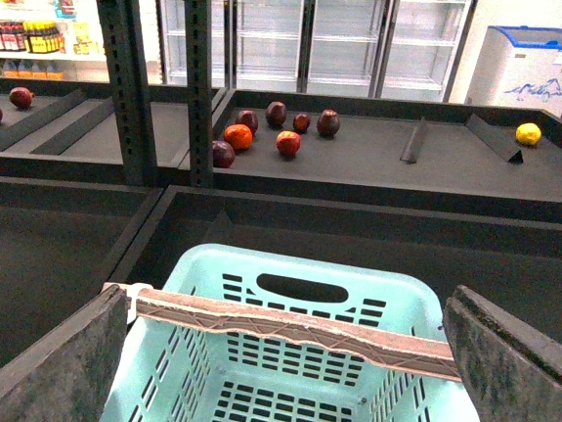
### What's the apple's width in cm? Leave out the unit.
7.5

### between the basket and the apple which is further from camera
apple

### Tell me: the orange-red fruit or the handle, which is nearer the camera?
handle

